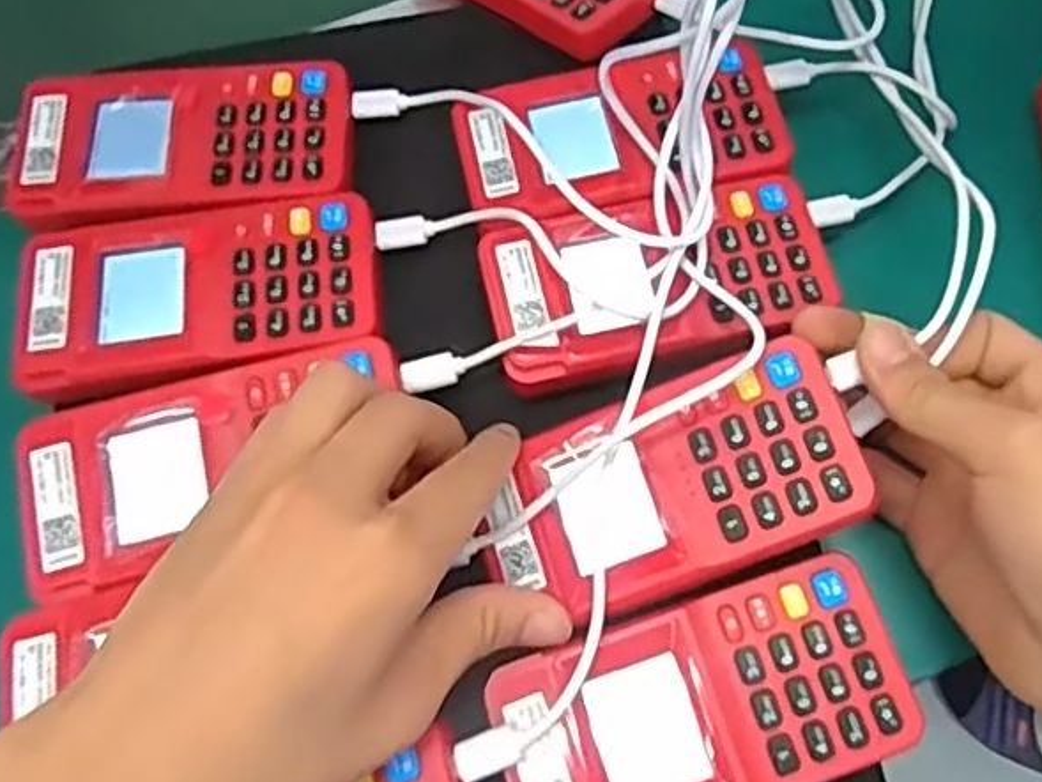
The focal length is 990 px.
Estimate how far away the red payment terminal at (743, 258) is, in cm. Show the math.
Edges: (490, 317), (821, 235)
Physical size ~ 11.8 cm
Size in pixels = sqrt((821 - 490)**2 + (317 - 235)**2) = 341 px
Distance from the camera = focal length * physical size / size in pixels = 990 * 11.8 / 341 = 34.3 cm
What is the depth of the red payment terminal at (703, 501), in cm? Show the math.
Edges: (484, 563), (850, 420)
Physical size ~ 12.1 cm
Size in pixels = sqrt((850 - 484)**2 + (563 - 420)**2) = 393 px
Distance from the camera = focal length * physical size / size in pixels = 990 * 12.1 / 393 = 30.5 cm
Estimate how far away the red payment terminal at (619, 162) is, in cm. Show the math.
Edges: (461, 162), (778, 102)
Physical size ~ 11.9 cm
Size in pixels = sqrt((778 - 461)**2 + (162 - 102)**2) = 323 px
Distance from the camera = focal length * physical size / size in pixels = 990 * 11.9 / 323 = 36.5 cm
